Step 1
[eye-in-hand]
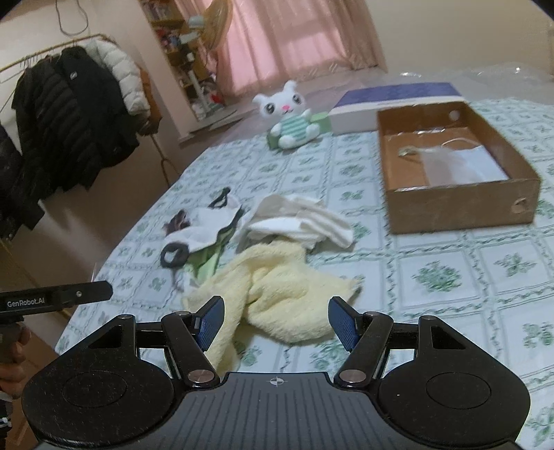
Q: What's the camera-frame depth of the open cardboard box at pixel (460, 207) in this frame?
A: 9.6 inches
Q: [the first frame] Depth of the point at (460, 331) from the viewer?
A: 7.0 inches
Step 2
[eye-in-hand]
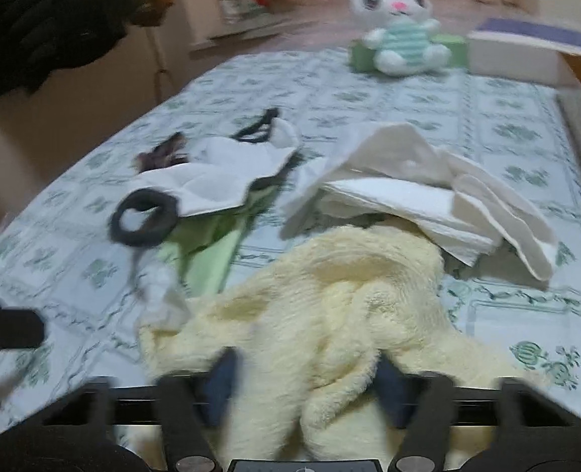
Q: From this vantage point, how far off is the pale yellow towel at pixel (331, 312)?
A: 5.9 inches
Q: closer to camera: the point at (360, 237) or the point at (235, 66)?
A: the point at (360, 237)
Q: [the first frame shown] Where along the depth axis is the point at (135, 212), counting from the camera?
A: 57.9 inches
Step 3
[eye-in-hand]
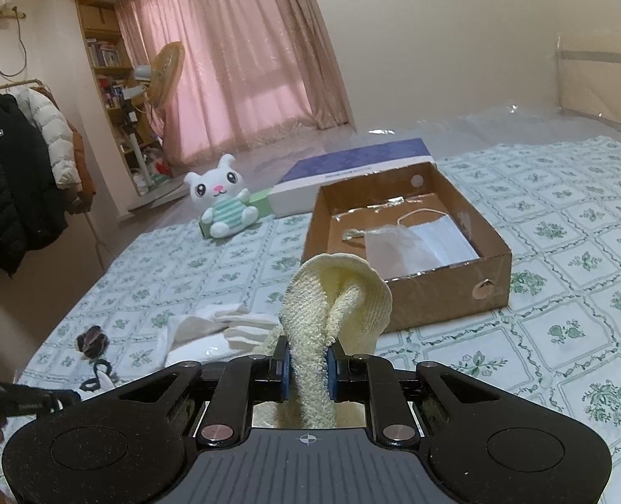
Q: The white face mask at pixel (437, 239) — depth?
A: 16.0 inches
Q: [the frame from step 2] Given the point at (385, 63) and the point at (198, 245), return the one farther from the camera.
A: the point at (385, 63)
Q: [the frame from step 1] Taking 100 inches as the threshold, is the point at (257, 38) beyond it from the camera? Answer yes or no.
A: no
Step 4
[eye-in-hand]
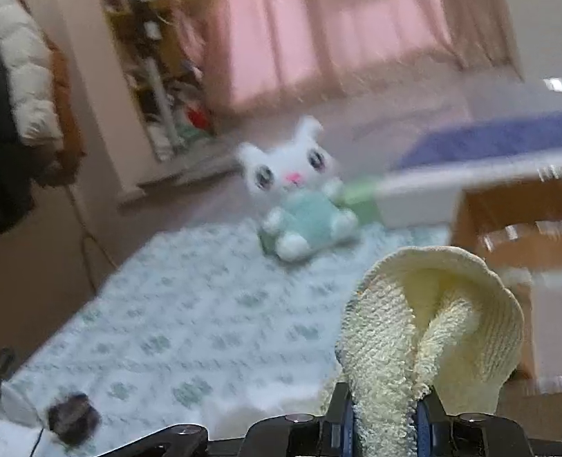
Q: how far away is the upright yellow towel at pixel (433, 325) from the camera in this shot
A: 5.4 inches
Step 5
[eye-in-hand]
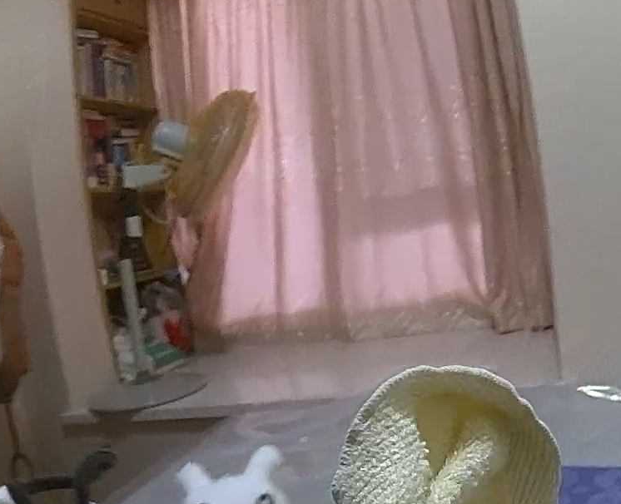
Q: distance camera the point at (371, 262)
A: 88.0 inches
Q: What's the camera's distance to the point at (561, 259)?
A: 51.9 inches
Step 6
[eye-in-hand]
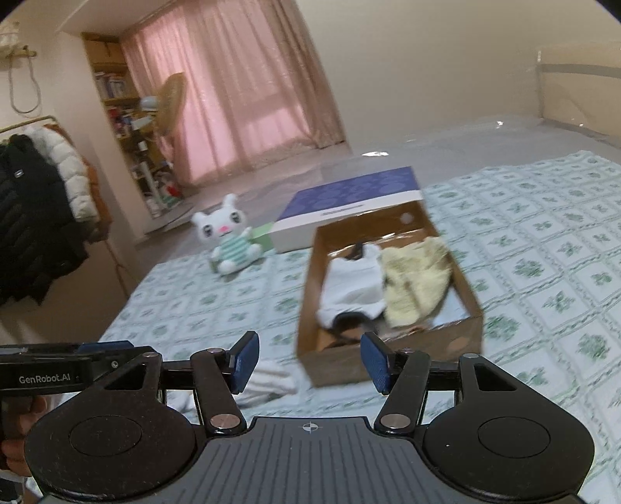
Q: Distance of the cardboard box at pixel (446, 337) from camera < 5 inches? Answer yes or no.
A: no
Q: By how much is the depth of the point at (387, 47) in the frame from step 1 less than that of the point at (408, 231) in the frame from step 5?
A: 47.4 inches
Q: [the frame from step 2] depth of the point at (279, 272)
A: 6.5 inches
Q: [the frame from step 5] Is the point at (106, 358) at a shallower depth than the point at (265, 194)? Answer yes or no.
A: yes
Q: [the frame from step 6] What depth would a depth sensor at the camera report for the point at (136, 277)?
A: 65.9 inches
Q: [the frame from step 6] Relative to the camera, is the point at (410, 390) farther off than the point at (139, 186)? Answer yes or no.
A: no
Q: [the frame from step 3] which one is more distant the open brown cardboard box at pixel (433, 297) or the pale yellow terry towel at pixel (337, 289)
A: the open brown cardboard box
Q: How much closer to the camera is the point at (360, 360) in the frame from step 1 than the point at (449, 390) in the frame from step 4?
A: 2.5 inches
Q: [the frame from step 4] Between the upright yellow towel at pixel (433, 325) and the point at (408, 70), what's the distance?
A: 84.4 inches
